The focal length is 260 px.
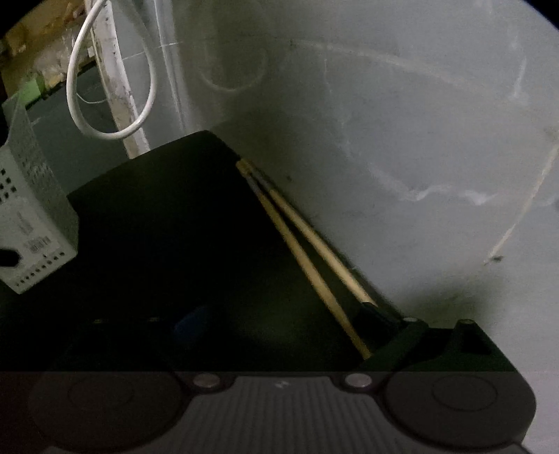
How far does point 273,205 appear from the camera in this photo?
0.741 ft

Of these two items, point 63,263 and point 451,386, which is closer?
point 451,386

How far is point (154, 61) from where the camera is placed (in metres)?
0.35

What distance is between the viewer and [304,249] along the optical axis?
197 mm

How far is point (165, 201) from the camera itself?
0.23 metres

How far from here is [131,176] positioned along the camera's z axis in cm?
27.0

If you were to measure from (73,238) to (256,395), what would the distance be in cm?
24.9

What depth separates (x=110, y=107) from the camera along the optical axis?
0.43m

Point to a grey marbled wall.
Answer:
[401, 122]

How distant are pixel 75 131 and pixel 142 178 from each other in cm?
74.3

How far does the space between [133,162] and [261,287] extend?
0.26 meters

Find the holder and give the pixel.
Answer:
(31, 216)

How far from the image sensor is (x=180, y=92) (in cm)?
35.0

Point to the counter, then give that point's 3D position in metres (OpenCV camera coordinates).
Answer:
(167, 227), at (-0.101, -0.011, 0.213)

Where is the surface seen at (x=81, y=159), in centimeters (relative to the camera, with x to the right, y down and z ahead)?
(-74.4, -29.5, 71.1)

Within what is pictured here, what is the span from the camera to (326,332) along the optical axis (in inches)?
6.06

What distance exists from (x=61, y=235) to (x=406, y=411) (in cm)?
26.1

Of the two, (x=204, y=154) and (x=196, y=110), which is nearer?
(x=204, y=154)

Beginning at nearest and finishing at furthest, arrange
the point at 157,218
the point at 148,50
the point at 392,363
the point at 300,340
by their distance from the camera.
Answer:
the point at 392,363 → the point at 300,340 → the point at 157,218 → the point at 148,50

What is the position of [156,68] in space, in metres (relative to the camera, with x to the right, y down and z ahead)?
(-0.238, -0.321, 0.365)
